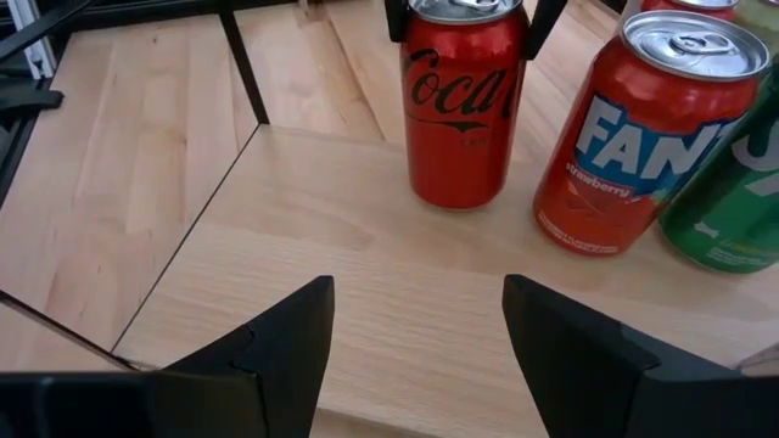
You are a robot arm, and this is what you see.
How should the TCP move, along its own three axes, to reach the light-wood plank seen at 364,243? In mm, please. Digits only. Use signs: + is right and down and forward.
-25, 44, 133

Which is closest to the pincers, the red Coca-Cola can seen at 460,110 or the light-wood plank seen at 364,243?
red Coca-Cola can

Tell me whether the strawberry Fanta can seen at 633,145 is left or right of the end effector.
right

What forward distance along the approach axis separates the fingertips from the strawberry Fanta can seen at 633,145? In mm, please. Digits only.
77

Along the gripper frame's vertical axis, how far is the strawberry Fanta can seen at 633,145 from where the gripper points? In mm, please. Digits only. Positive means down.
-27

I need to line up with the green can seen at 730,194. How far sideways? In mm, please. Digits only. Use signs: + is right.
163

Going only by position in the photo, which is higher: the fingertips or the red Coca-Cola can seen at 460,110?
the red Coca-Cola can seen at 460,110

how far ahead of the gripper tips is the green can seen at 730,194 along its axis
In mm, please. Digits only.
95

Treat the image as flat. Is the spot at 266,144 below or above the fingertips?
above

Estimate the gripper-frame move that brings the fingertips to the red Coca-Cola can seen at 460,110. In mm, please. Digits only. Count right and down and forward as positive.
26, -39, 109

